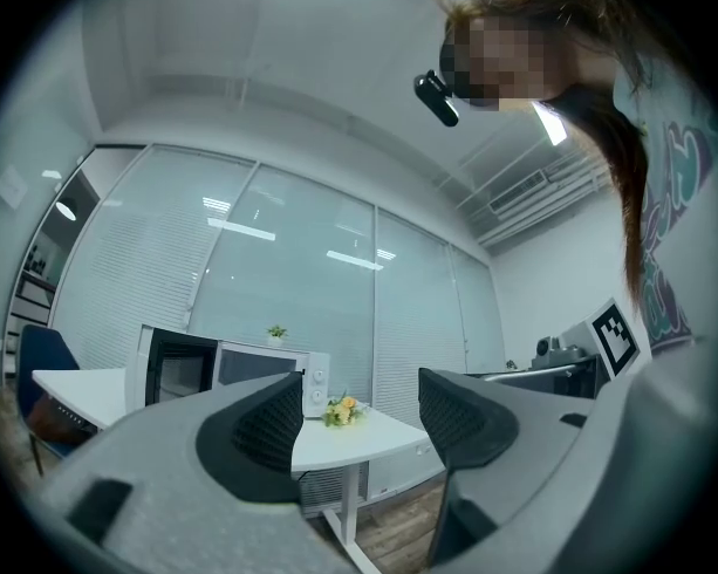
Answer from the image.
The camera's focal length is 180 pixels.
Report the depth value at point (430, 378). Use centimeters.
8 centimeters

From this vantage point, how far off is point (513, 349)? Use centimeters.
190 centimeters

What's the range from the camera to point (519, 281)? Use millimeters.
2101 millimeters

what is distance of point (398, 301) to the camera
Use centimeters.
138 centimeters

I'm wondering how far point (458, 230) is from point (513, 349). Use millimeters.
1908 millimeters

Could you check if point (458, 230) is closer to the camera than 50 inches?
No

